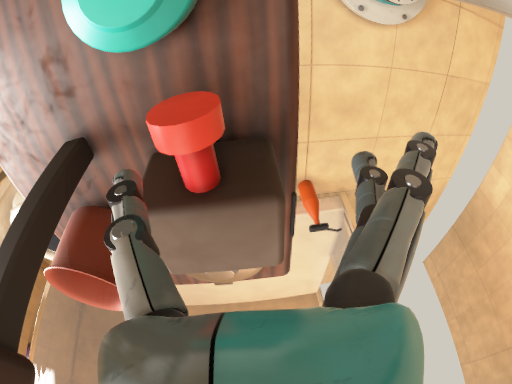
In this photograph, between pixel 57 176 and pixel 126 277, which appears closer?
pixel 126 277

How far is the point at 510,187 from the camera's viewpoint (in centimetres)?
123.2

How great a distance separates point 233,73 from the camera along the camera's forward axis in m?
0.179

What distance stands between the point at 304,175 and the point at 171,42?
1.247m

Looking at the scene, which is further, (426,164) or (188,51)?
(188,51)

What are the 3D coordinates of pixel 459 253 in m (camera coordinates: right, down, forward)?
(2.197, 0.664, 1.927)

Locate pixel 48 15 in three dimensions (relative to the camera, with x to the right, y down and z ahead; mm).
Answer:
(-171, -145, 109)

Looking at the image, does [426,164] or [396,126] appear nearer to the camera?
[426,164]

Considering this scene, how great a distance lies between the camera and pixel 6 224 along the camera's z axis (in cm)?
66.8

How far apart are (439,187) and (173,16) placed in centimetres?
209.4

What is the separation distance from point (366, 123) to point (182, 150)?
1214mm

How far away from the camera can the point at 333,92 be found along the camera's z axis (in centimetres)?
100.5

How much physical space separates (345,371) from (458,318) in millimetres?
3214

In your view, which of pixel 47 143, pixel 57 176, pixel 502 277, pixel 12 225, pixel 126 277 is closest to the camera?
pixel 126 277

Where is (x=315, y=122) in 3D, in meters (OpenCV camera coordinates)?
(0.286, -0.334, 1.114)

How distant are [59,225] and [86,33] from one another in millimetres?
305

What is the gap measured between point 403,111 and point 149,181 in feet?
4.324

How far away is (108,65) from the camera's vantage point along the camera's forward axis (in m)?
0.156

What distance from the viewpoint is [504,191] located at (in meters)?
1.305

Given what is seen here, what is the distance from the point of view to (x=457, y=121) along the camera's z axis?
1.126 meters

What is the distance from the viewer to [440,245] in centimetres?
226.8

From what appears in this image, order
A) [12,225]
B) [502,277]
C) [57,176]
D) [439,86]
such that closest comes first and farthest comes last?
[12,225]
[57,176]
[439,86]
[502,277]

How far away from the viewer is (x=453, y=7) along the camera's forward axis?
645mm
